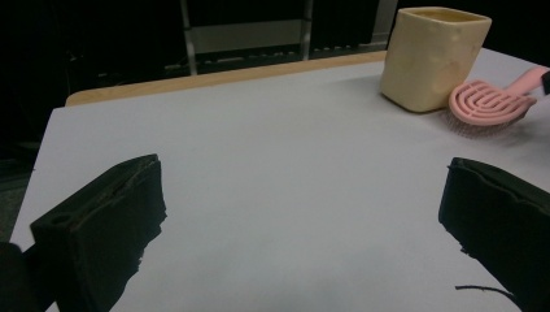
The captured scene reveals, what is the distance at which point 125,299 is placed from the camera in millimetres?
170

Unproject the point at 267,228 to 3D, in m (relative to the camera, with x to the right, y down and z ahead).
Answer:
(-0.005, 0.054, 0.215)

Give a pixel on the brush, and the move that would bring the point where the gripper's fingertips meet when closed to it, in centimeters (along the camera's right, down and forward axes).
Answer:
(487,105), offset (23.7, -6.6, 21.2)

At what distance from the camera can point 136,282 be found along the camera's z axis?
178mm

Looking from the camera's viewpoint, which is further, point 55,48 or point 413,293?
point 55,48

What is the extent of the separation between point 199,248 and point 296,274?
0.070 meters

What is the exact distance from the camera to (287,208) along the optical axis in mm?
231

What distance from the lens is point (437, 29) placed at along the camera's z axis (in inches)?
11.86

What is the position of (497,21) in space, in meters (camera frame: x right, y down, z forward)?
(0.683, -0.414, 0.859)

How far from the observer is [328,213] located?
22.8 centimetres

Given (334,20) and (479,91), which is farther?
(334,20)

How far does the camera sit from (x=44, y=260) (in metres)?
0.056

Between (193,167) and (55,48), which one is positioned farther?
(55,48)

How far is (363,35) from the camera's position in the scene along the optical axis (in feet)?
8.130

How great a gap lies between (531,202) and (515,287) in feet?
0.075

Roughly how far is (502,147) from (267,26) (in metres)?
1.657

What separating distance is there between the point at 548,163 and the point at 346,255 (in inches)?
10.22

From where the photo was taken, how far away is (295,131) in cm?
32.2
